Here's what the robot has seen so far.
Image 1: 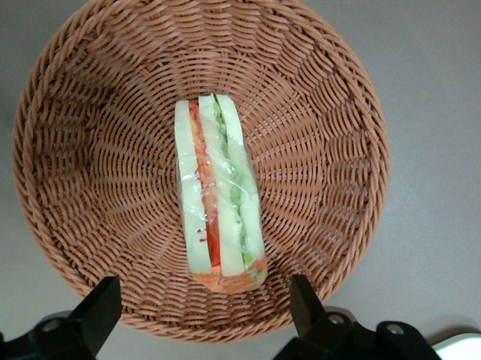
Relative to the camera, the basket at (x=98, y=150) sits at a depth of 10.5 inches.
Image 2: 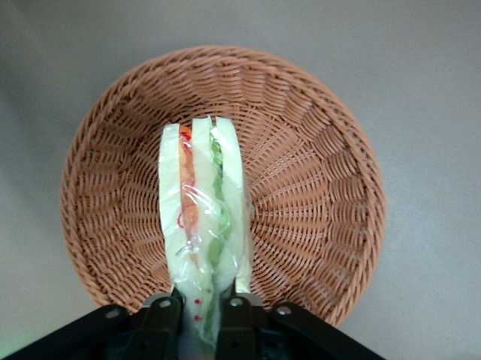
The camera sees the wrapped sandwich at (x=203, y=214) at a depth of 6.0 inches.
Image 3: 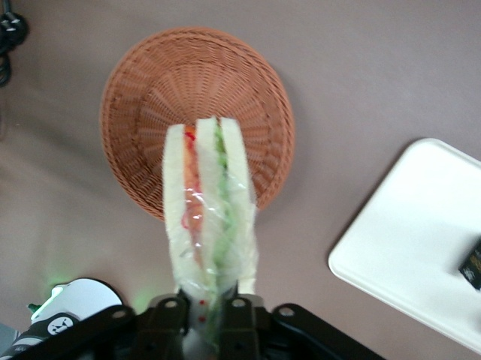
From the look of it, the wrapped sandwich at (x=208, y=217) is 6.2 inches from the camera.
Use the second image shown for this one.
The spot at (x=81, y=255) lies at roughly 10.9 inches from the camera.
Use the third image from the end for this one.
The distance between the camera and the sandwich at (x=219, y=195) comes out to 7.1 inches.
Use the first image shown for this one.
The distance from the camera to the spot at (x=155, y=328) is 10.0 inches.
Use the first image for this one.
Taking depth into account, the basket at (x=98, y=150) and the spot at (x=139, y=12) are 4.9 inches apart.
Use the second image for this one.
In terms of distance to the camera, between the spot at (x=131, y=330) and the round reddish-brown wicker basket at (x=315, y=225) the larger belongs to the round reddish-brown wicker basket at (x=315, y=225).
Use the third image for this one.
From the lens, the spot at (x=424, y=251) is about 18.6 inches away.
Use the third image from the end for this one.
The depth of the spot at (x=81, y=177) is 10.5 inches.
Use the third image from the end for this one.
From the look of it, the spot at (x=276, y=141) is 10.3 inches from the camera.
